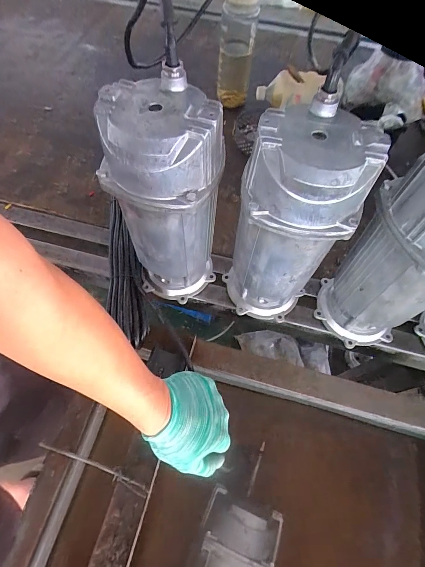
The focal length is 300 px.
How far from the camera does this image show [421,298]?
0.348 metres

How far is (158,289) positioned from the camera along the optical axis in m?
0.507

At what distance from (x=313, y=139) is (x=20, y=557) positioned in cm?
56.5

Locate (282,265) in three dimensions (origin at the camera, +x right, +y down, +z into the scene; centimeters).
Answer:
(8.5, -2.2, 36.3)

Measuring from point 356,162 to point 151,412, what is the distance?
1.052 feet

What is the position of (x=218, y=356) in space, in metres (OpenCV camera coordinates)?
(0.009, 0.116, 0.473)

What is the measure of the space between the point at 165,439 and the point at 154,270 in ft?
0.757

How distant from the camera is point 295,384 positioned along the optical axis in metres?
0.463

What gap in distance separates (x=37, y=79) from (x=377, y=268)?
1.139m

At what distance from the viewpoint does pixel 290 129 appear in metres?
0.284

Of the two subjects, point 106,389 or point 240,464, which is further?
point 240,464

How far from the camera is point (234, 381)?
496mm

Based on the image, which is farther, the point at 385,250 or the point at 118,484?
the point at 118,484

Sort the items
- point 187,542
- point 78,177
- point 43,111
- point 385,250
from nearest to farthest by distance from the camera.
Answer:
point 385,250 → point 187,542 → point 78,177 → point 43,111

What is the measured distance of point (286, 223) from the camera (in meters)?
0.302

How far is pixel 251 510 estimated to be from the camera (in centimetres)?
47.1

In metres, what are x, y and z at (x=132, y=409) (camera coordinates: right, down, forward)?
(-0.084, 0.134, 0.318)

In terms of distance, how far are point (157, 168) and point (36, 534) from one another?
0.451 meters

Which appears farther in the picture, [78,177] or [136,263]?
[78,177]

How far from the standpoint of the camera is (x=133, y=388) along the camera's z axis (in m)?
0.298

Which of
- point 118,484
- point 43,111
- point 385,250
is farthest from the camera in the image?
point 43,111

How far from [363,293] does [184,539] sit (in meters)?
0.445

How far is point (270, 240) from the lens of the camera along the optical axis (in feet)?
1.103
